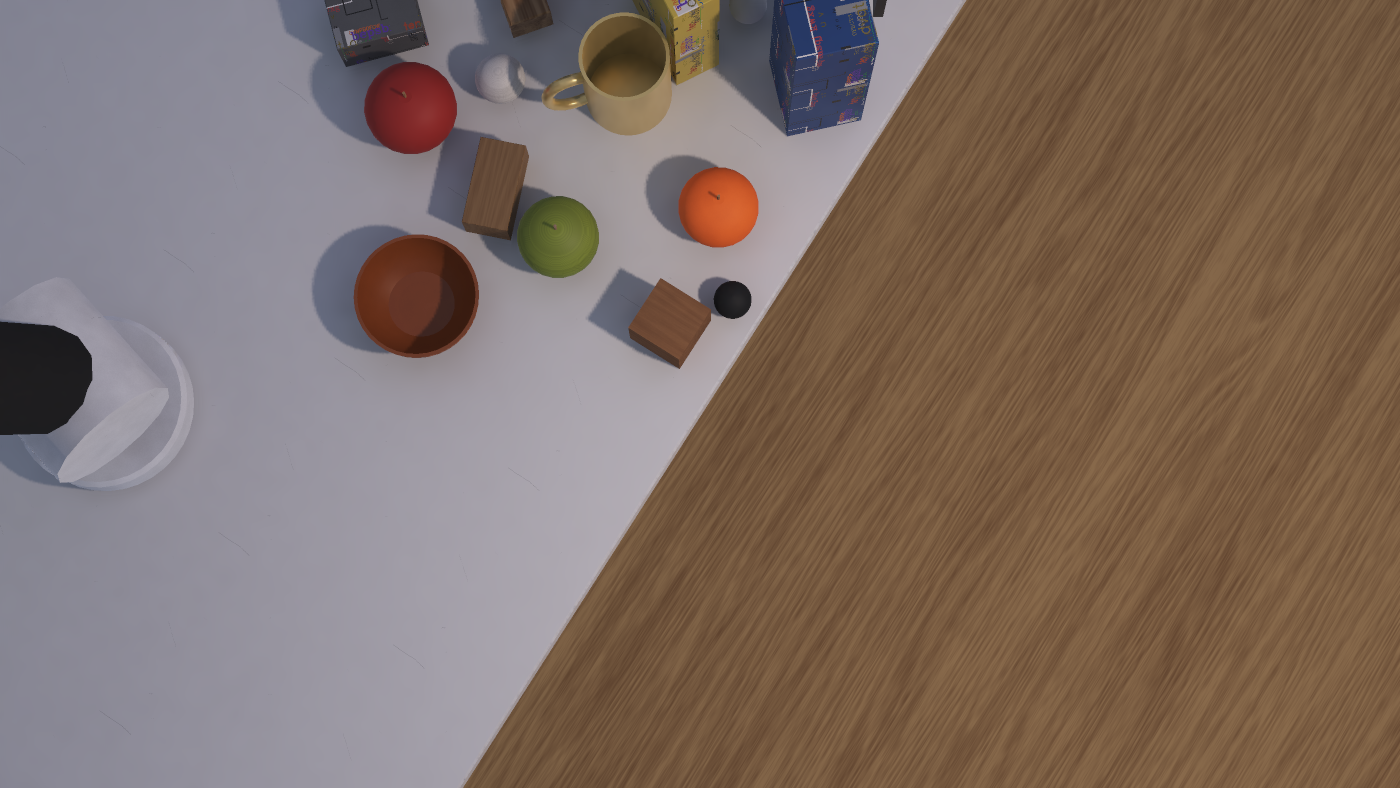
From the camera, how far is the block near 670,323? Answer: approx. 1.96 m
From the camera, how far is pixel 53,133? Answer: approx. 2.04 m
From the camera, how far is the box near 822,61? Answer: approx. 1.83 m
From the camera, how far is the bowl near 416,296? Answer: approx. 2.01 m
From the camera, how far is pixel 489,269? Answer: approx. 2.02 m
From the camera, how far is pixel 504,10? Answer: approx. 2.02 m
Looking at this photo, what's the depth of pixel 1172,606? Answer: approx. 2.66 m
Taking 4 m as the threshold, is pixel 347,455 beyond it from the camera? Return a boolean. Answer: false
